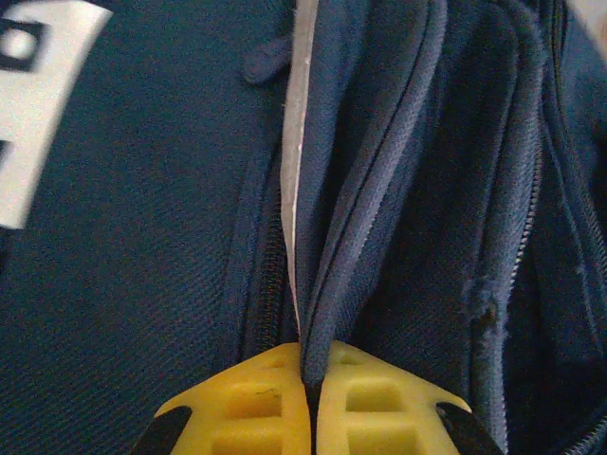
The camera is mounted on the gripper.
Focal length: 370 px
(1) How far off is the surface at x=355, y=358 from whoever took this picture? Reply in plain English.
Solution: Seen from the camera, the surface at x=355, y=358 lies at a depth of 81 millimeters.
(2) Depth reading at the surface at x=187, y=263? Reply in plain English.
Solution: The distance between the lens and the surface at x=187, y=263 is 124 millimeters.
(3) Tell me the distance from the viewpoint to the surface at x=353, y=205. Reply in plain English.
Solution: Relative to the camera, the surface at x=353, y=205 sits at a depth of 74 millimeters.
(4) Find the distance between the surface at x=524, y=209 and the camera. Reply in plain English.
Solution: In camera coordinates, the surface at x=524, y=209 has a depth of 82 millimeters.
